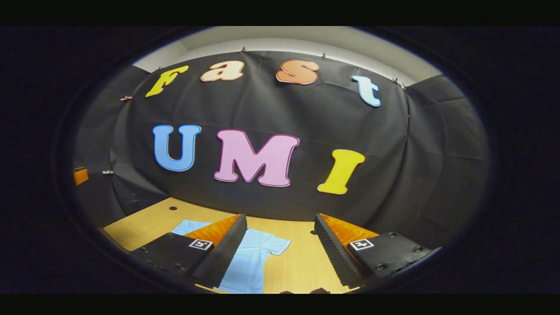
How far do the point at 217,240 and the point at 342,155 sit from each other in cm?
62.1

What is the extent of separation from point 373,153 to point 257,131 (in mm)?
607

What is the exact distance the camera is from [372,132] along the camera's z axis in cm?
53.0

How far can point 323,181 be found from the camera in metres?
0.634

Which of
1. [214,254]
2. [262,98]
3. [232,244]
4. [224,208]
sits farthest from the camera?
[224,208]

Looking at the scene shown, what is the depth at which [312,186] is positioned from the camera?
2.114 feet

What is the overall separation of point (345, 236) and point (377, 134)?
2.293ft

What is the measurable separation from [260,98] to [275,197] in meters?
0.542

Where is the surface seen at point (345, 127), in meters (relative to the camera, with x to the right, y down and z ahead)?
(0.299, -0.213, 0.526)

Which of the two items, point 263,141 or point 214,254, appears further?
point 263,141

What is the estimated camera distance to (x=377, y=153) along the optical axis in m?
0.572

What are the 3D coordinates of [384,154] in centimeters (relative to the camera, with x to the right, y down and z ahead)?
(60.1, -9.1, 57.1)

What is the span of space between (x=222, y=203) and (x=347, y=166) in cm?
71.9

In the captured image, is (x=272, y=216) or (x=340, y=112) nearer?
(x=340, y=112)

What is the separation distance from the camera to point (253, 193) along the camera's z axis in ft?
2.141

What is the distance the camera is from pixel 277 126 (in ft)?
1.733

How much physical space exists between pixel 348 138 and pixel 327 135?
114 mm

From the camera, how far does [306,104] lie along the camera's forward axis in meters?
0.492

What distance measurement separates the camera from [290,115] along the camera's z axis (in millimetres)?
514

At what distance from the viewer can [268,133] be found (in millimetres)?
536

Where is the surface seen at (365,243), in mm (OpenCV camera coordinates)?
(61, 60, 61)

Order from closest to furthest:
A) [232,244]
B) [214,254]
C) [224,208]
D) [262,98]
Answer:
[214,254] → [232,244] → [262,98] → [224,208]
